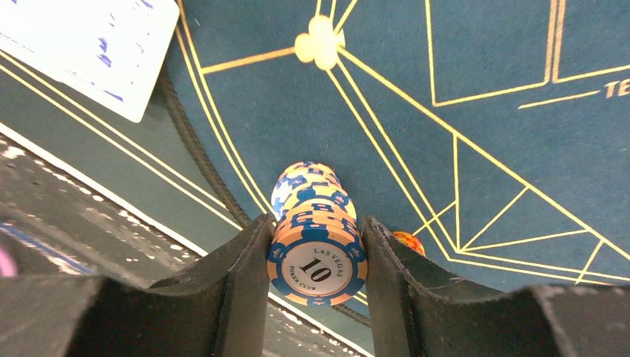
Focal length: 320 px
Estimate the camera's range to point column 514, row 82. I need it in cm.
16.8 cm
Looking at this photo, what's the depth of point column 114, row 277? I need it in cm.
23.5 cm
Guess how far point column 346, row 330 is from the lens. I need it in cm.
25.9 cm
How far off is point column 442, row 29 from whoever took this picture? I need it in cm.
15.8 cm
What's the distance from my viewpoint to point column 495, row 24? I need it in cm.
15.6 cm
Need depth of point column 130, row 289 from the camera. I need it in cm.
4.2 cm
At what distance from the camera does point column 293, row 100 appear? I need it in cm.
17.5 cm
